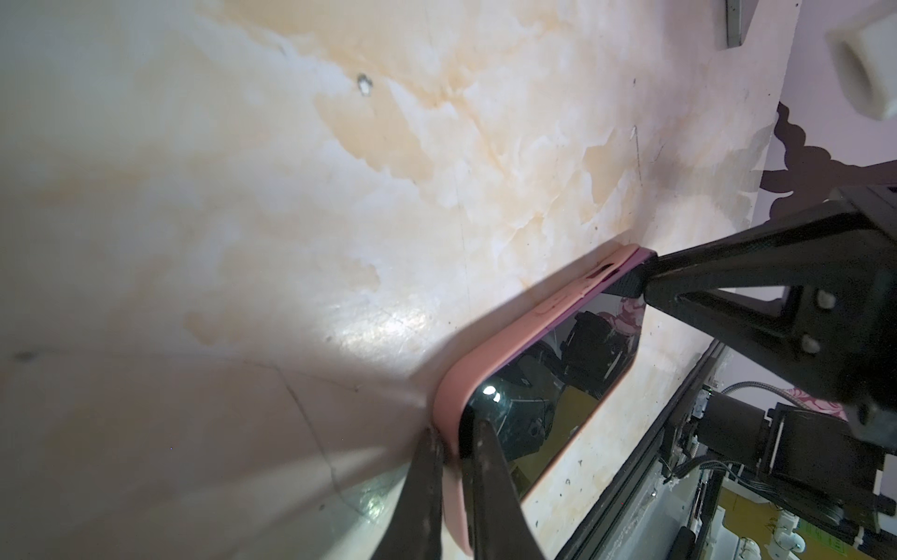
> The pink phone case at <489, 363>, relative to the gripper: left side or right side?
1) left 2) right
2)
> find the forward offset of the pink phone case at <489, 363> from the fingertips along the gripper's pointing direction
0.5 inches
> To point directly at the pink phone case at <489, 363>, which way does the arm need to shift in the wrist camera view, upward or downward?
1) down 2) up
2)
